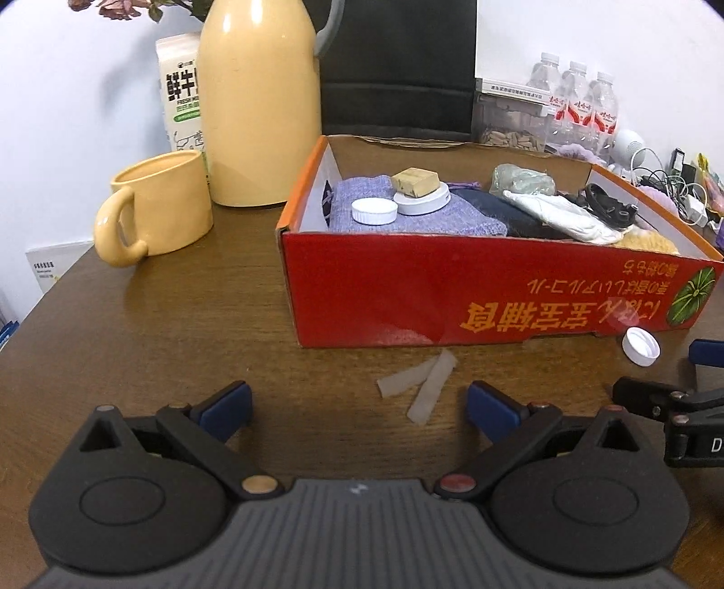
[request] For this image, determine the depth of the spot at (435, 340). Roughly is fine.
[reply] 18 cm.
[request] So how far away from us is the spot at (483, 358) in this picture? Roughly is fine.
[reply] 17 cm.
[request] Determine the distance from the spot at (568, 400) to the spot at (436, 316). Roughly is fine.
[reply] 9 cm.
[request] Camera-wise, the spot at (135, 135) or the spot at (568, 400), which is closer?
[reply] The spot at (568, 400).
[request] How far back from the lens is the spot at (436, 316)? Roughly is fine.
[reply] 16 cm.
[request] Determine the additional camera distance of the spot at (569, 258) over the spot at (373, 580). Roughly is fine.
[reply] 10 cm.
